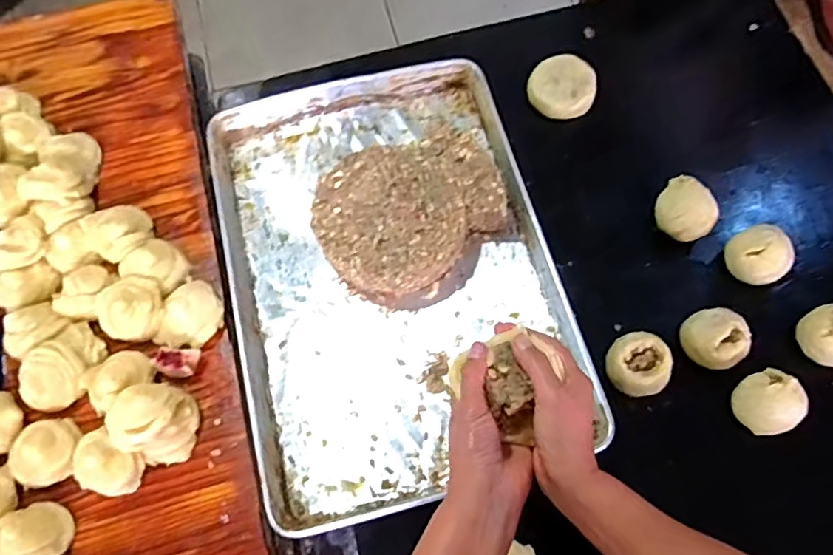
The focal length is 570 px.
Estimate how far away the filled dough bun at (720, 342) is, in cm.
71.6
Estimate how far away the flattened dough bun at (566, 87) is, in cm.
85.8
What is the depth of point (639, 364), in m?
0.679
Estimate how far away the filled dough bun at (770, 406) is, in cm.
68.8
